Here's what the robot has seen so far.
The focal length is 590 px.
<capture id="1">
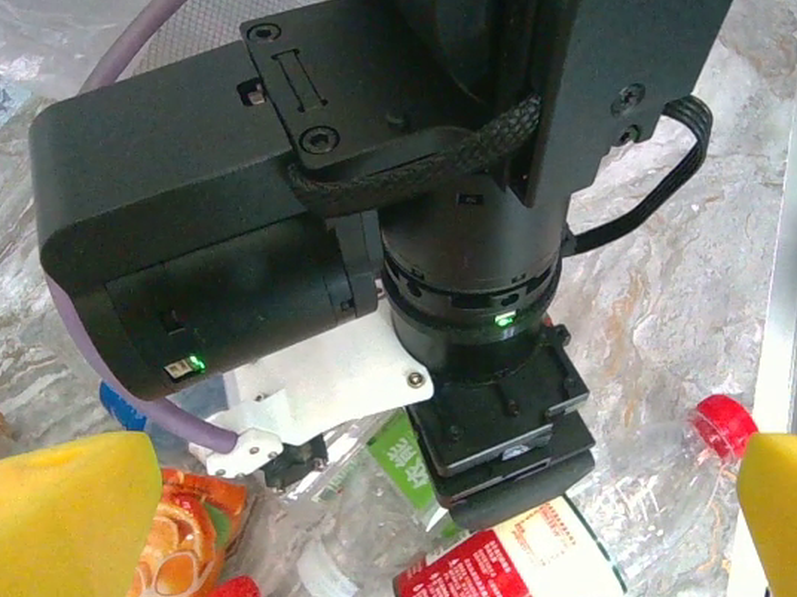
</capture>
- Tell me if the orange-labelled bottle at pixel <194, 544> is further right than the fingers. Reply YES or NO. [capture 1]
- NO
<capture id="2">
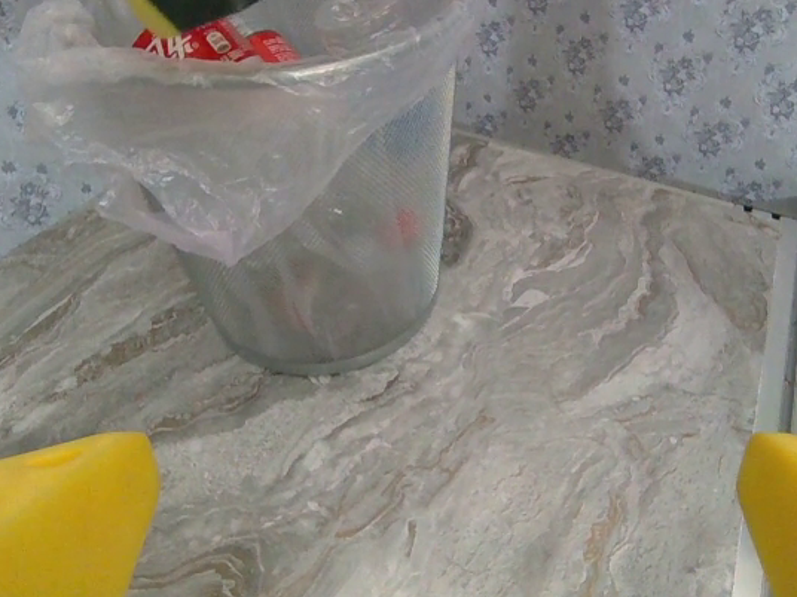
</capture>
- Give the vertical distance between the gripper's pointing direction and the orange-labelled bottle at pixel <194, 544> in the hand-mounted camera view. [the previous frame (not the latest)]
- 19.1 centimetres down in the wrist view.
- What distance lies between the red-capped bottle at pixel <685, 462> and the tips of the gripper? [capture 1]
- Around 27.9 centimetres to the red-capped bottle at pixel <685, 462>.
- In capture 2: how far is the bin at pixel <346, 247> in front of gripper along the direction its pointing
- Around 29.3 centimetres forward.
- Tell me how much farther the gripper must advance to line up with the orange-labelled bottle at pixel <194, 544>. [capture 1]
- Around 13.0 centimetres to go.
